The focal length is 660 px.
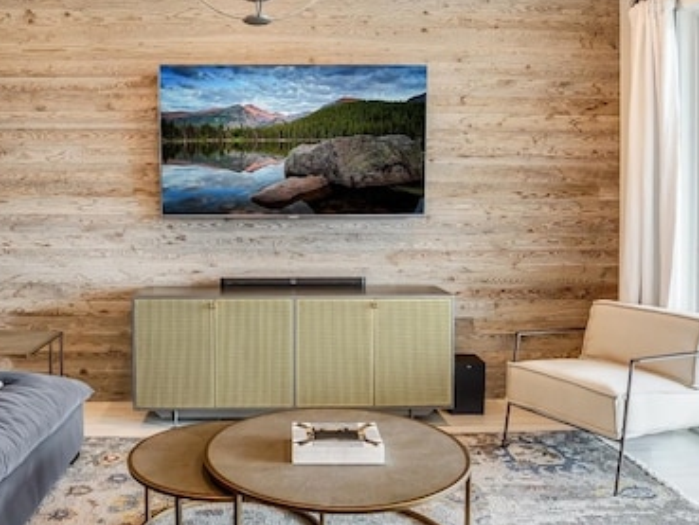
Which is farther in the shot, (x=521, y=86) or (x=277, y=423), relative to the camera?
(x=521, y=86)

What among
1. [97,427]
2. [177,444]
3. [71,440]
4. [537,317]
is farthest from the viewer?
[537,317]

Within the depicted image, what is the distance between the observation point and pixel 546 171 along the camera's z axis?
13.6 feet

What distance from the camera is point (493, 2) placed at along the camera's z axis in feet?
13.0

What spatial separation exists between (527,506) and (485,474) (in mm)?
312

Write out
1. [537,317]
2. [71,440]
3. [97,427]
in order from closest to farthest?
[71,440] < [97,427] < [537,317]

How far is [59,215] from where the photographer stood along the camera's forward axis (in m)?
3.78

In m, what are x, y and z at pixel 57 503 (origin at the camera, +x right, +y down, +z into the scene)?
(-1.16, 0.95, 2.60)

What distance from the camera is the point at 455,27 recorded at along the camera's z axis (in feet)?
12.9

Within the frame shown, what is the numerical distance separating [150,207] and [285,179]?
832 millimetres

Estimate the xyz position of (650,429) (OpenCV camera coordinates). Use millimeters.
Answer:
(1278, 700, 3097)

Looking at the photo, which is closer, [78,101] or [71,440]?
[71,440]

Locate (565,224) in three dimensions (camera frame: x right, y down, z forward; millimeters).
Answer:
(1302, -248, 4199)

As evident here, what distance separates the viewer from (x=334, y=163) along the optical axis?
3.85 meters

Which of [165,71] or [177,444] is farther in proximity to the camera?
[165,71]

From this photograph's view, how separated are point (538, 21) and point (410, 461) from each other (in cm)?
293

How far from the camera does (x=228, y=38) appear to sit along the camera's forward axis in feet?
12.4

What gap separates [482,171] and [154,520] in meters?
2.68

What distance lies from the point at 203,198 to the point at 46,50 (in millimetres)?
1305

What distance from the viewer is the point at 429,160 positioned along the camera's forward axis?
4027mm

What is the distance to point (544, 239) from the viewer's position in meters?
4.19

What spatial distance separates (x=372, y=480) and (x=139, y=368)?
1.90 metres

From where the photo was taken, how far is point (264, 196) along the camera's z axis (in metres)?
3.83
